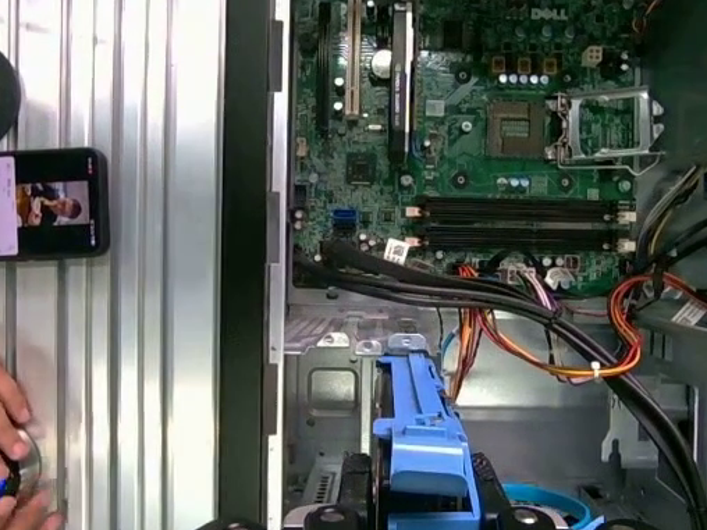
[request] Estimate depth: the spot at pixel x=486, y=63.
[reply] Looks like 38.7 cm.
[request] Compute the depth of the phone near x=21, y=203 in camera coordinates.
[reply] 41.2 cm, roughly.
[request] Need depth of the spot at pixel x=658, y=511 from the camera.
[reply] About 34.5 cm from the camera.
